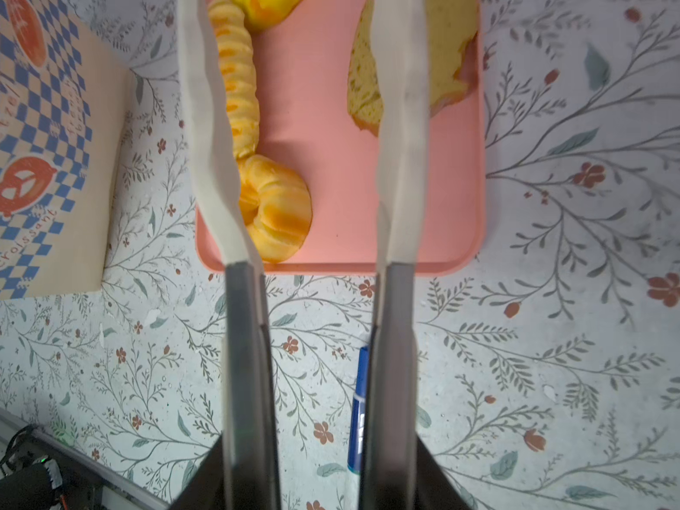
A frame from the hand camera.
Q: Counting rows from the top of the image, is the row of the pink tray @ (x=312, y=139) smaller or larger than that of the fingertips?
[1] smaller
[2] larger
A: [1]
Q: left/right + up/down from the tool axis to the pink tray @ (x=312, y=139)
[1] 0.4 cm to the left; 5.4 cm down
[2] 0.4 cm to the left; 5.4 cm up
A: [2]
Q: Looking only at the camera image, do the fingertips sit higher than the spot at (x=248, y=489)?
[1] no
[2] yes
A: [2]
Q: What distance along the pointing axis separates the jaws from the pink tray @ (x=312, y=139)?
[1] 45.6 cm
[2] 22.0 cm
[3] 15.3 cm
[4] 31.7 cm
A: [2]
